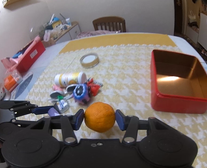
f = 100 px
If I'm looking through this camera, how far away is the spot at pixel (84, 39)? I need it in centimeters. 61.1 centimeters
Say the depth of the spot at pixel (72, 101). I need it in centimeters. 28.7 centimeters
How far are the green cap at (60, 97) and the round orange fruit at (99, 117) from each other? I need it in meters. 0.204 meters
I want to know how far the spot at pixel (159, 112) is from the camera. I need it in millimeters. 207 millimeters
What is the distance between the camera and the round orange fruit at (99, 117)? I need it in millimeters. 125 millimeters
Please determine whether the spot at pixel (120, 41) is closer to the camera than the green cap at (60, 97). No
